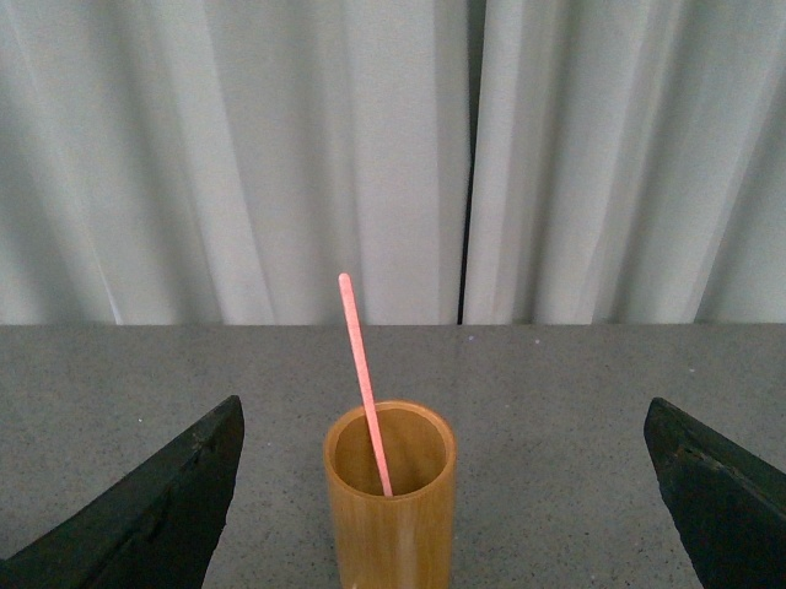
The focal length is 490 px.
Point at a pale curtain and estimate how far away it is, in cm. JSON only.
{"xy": [246, 149], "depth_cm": 52.0}
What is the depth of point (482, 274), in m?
0.611
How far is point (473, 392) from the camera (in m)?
0.529
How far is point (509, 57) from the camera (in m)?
0.472
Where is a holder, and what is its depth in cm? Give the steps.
Location: (389, 515)
Endpoints: (329, 494), (453, 494)
Span in pixels = 453 - 329 = 124 px
Actual span ≈ 7.2 cm
Distance from the camera = focal length × actual span / span in pixels = 490 × 7.2 / 124 = 28.5 cm
